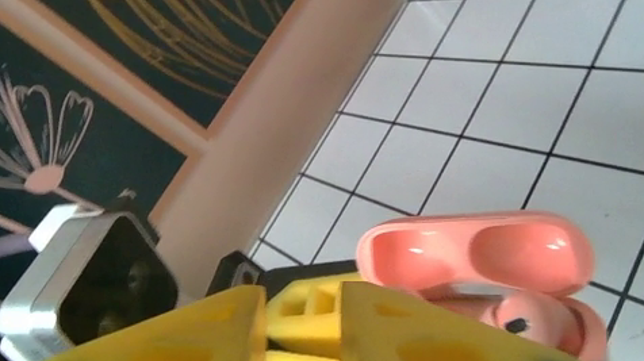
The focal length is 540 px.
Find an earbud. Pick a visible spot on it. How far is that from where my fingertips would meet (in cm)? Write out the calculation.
Where the fingertips would meet: pixel (303, 310), depth ≈ 9.3 cm
Earbud: pixel (540, 318), depth ≈ 12.3 cm
Ahead = object depth − fingertip depth = 12.3 − 9.3 = 3.0 cm
Right of the fingertips ≈ 5.6 cm
Down from the fingertips ≈ 1.3 cm
Total distance = √(ahead² + right² + down²) = √(3.0² + 5.6² + 1.3²) = 6.5 cm
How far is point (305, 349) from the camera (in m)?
0.167
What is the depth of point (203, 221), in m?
0.724
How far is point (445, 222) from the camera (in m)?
0.142
